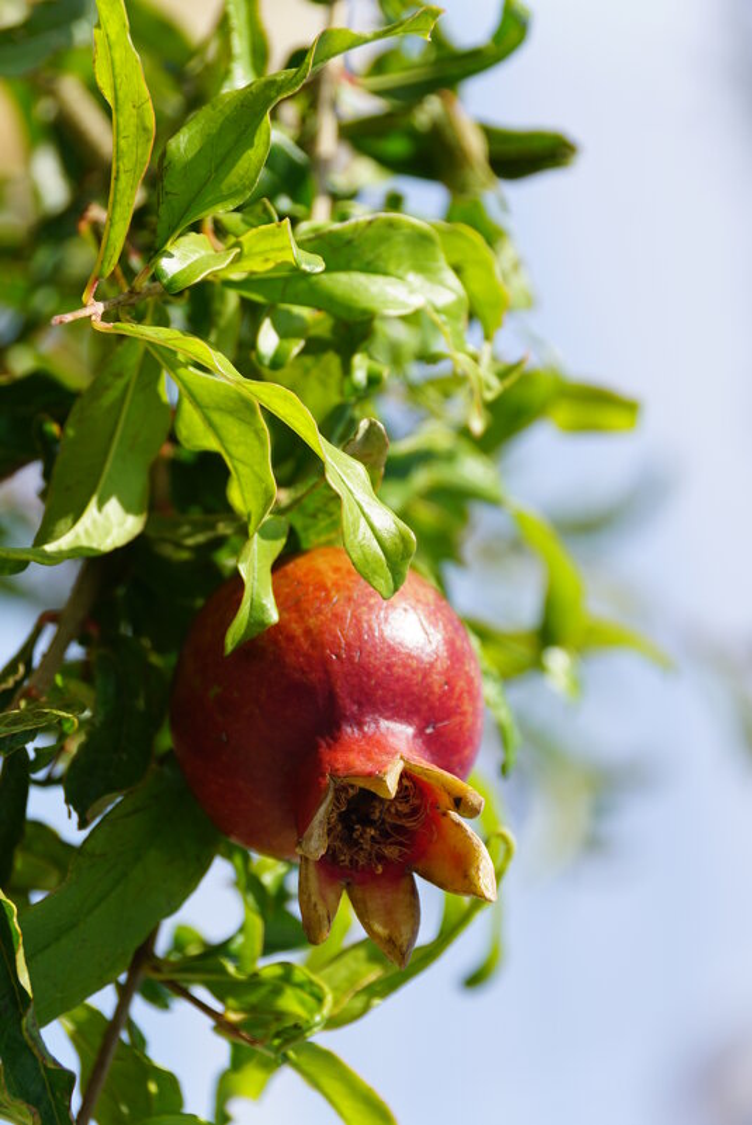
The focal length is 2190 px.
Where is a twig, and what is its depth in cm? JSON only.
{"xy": [63, 631], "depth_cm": 52.9}
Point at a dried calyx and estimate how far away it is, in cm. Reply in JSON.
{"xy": [391, 851], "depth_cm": 48.7}
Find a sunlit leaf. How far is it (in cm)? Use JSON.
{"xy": [117, 891], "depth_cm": 49.6}
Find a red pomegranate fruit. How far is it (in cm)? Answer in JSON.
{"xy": [340, 742], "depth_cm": 47.4}
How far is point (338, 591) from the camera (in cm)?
48.7
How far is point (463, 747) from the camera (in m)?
0.499
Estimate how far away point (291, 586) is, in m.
0.494
